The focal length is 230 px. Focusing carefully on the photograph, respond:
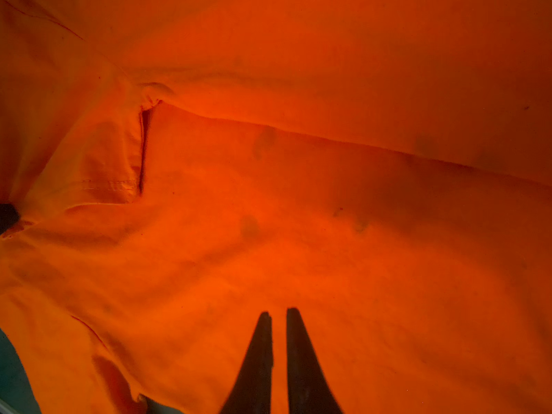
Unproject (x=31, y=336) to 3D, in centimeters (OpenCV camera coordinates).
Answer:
(-25.5, 12.6, 24.6)

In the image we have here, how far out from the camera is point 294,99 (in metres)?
0.15

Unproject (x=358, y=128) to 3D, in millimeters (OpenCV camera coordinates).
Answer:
(52, -46, 145)

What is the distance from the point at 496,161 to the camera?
0.429ft

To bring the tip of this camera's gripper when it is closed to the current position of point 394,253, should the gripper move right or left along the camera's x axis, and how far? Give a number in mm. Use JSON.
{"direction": "right", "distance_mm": 77}

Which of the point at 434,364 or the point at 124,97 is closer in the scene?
the point at 434,364

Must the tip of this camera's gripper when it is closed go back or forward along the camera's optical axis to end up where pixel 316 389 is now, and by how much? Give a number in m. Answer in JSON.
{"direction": "back", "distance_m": 0.035}

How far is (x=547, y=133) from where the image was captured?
4.86 inches

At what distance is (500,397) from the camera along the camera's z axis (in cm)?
14.6

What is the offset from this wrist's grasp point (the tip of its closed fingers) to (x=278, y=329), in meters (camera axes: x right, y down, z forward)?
(0.004, 0.038, 0.079)

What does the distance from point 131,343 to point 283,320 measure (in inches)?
5.66

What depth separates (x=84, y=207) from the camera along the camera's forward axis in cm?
20.7

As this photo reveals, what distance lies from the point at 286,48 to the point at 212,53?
54 millimetres

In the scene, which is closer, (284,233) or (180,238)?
(284,233)

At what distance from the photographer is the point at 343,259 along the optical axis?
6.22 inches

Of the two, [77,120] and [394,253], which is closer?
[394,253]

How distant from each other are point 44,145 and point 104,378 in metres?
0.20

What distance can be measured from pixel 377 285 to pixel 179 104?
184mm

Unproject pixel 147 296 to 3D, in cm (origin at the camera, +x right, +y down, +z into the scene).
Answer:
(-11.0, 7.1, 20.1)

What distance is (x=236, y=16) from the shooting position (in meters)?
0.15

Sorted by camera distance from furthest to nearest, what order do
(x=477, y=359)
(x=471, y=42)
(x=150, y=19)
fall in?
(x=150, y=19)
(x=477, y=359)
(x=471, y=42)

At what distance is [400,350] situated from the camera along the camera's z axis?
15.6cm

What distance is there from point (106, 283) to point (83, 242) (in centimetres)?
4.1

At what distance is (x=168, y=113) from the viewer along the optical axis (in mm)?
175

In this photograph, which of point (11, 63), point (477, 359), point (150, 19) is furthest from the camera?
point (11, 63)

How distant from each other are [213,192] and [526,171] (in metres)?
0.19

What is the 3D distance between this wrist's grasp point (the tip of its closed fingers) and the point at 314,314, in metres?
0.08
